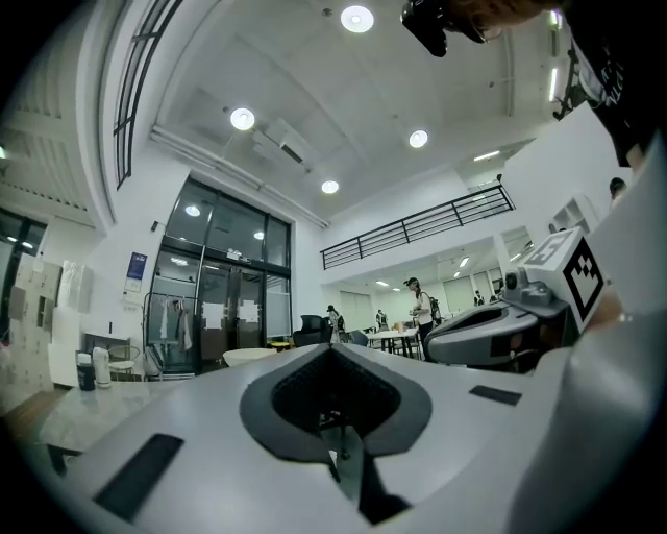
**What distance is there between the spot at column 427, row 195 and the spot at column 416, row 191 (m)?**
About 0.405 m

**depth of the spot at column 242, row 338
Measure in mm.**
About 3153 mm

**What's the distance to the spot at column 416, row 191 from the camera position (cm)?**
About 423.7 cm

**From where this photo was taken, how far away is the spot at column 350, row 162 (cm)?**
About 463.9 cm

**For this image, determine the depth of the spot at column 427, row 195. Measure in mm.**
About 3985 mm

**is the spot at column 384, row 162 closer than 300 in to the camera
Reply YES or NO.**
YES

